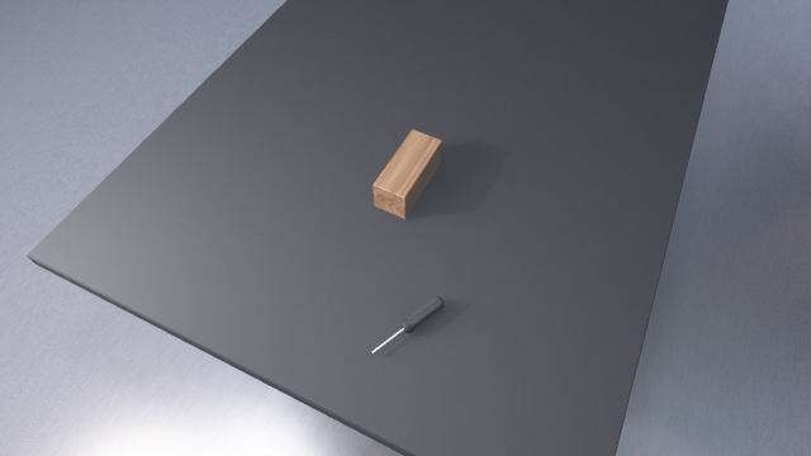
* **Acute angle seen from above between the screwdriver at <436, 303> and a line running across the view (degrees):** 39
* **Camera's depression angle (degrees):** 57
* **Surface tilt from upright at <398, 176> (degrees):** 90
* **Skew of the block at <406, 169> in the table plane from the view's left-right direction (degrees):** 62
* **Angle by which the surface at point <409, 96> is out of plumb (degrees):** 90
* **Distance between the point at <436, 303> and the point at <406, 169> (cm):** 21
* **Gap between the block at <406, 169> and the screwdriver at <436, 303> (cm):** 14
